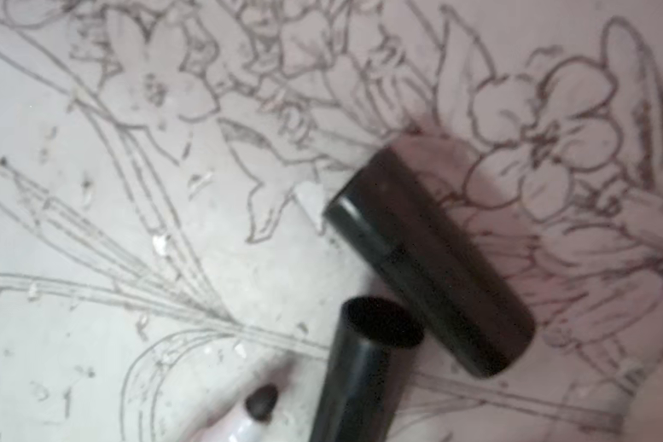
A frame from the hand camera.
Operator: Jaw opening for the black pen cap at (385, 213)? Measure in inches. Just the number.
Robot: 0.5
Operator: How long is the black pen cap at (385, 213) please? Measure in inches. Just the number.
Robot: 1.3
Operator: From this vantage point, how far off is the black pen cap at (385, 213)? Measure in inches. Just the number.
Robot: 3.2
